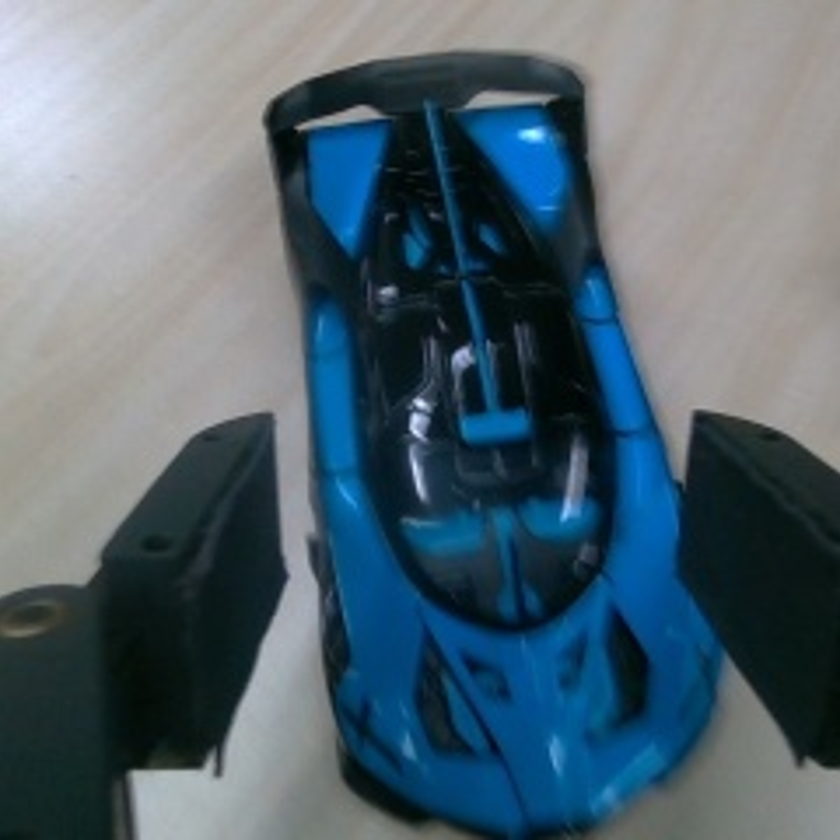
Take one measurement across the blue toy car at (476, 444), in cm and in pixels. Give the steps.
True size ≈ 6.2 cm
Edges: (318, 474), (652, 413)
Size in the image = √((652 - 318)² + (474 - 413)²) = 340 px
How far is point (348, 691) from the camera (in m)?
0.127
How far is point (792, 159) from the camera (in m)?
0.192
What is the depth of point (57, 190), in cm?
19.0
